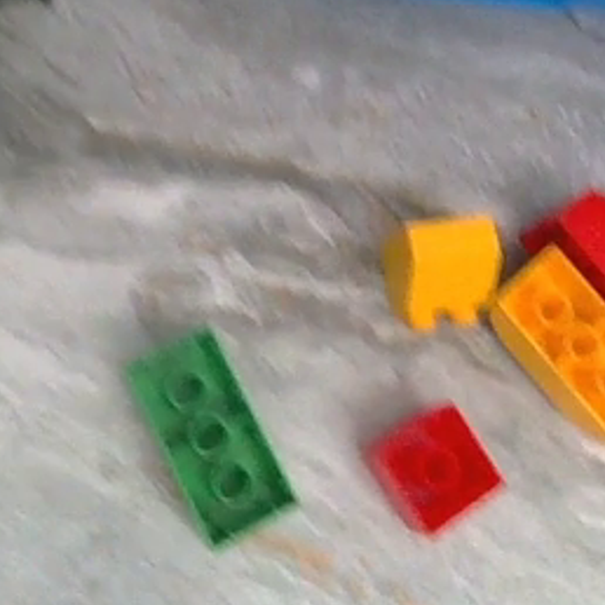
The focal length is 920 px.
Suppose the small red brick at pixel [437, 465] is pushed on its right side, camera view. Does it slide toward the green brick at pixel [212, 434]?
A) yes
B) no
A) yes
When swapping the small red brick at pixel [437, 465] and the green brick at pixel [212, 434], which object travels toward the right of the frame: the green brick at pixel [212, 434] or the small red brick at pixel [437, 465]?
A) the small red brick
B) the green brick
B) the green brick
